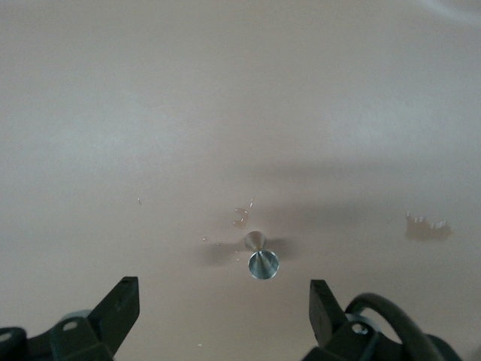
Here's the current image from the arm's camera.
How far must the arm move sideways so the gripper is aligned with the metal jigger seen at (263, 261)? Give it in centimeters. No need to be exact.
right 4 centimetres
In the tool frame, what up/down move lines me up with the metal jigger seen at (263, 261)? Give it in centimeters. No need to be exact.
down 9 centimetres
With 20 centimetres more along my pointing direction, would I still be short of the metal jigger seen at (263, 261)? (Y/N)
Y
